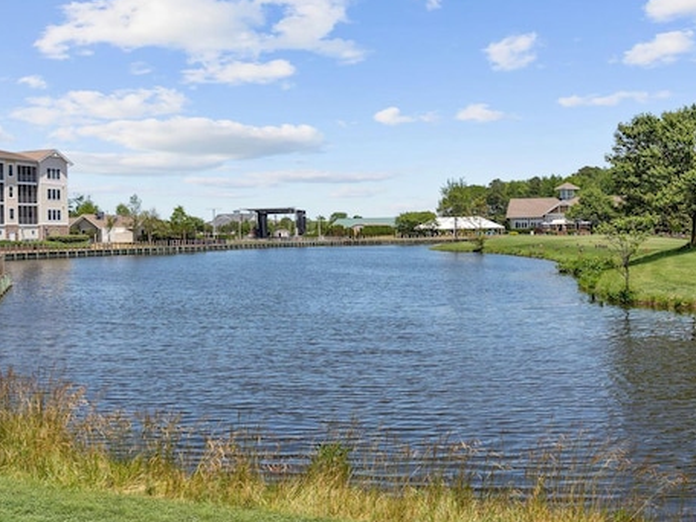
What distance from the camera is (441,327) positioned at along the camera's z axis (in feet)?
116

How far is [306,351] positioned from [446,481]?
1548cm

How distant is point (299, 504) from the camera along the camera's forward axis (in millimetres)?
10071

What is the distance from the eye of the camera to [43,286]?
5801 centimetres

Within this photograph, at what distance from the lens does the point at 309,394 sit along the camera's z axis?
21.2 metres

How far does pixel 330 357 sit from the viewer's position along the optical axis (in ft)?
89.4

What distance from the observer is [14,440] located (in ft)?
42.9

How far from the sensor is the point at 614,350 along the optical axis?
94.7ft

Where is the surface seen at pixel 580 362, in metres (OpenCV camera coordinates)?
(8.04, 3.52, 26.55)

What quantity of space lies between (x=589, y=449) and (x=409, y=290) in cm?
3903

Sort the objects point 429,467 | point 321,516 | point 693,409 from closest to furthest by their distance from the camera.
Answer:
1. point 321,516
2. point 429,467
3. point 693,409

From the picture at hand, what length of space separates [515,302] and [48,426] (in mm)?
35474

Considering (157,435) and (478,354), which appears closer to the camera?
(157,435)

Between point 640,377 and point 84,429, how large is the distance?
16879mm

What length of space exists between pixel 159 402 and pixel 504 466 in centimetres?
960

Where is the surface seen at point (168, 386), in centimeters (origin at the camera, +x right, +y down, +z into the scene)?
(-526, 369, 2193)

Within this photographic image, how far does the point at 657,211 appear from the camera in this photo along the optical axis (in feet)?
202

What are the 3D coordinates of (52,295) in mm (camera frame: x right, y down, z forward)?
(-20187, 2360, 50787)

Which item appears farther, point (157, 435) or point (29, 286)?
point (29, 286)

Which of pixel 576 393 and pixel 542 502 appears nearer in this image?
pixel 542 502

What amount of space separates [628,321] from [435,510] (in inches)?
1141

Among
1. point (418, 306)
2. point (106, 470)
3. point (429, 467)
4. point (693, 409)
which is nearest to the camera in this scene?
point (106, 470)

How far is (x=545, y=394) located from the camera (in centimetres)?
2149
